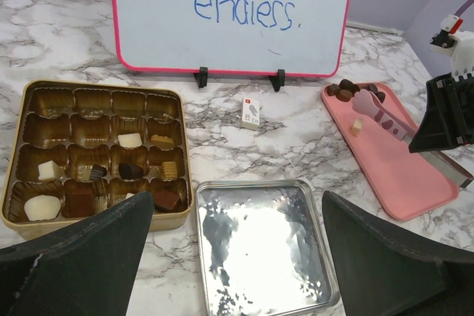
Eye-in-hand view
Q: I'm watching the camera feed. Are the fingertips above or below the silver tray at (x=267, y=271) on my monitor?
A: Above.
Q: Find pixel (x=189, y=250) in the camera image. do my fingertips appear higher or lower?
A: Higher.
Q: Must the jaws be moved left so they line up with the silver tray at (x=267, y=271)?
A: No.
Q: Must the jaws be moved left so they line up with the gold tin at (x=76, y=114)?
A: Yes.
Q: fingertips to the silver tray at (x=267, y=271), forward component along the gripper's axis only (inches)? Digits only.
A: 1.9
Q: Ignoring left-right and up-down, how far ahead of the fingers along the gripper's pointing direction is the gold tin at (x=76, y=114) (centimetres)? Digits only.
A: 17.7
